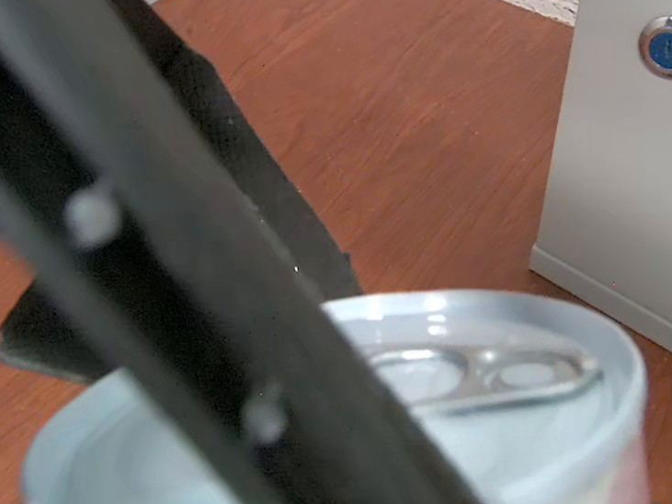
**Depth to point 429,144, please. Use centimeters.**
Depth: 47.2 cm.

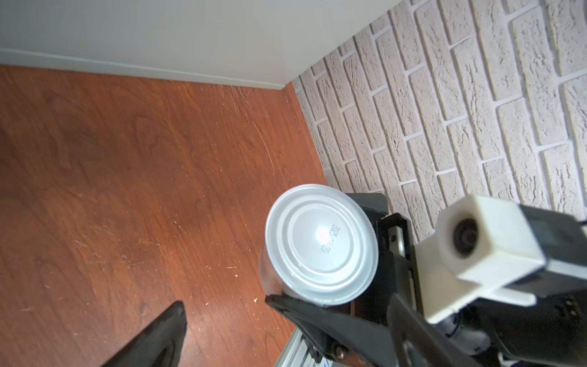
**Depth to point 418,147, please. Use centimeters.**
Depth: 56.5 cm.

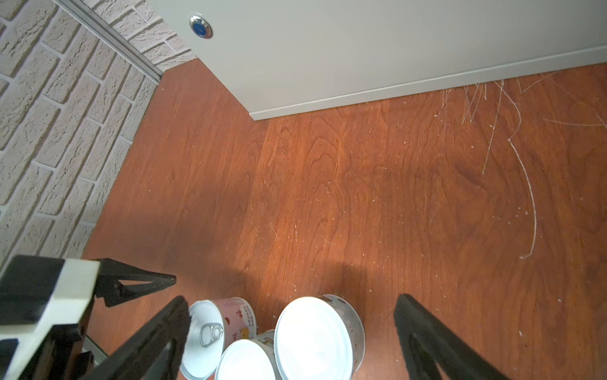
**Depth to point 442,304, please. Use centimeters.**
Depth: 20.6 cm.

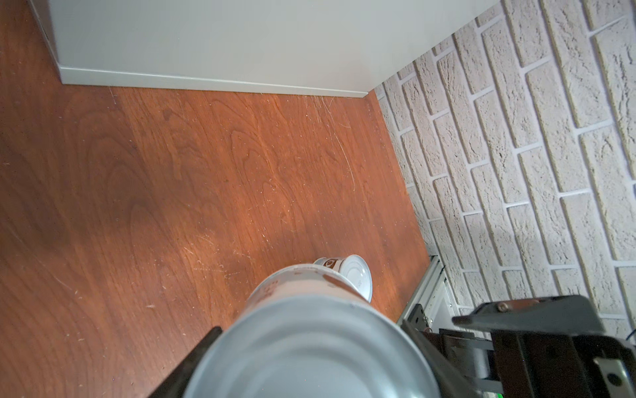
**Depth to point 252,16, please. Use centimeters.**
Depth: 20.4 cm.

